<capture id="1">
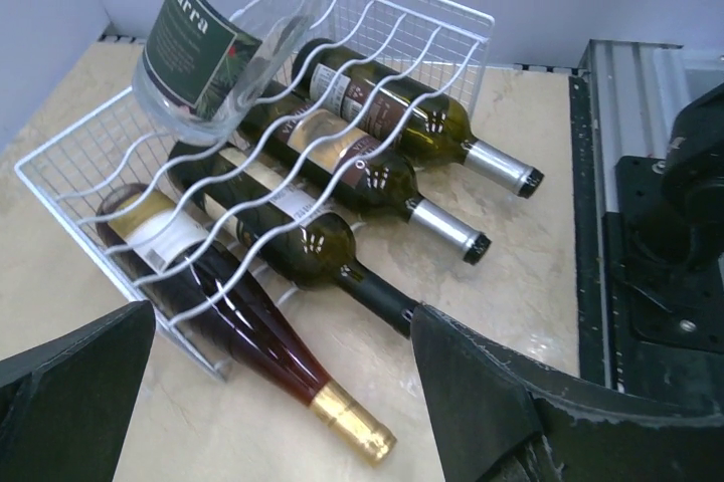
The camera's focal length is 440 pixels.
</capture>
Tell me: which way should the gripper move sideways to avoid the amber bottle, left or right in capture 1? right
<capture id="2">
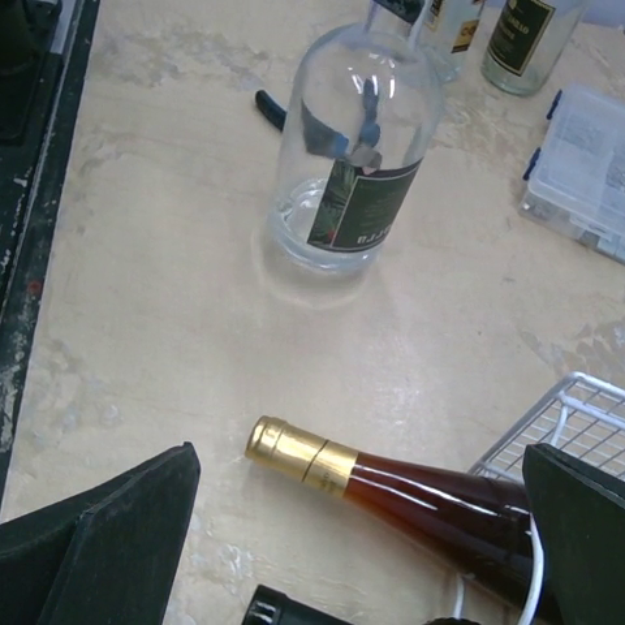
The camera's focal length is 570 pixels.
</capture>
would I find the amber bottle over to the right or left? right
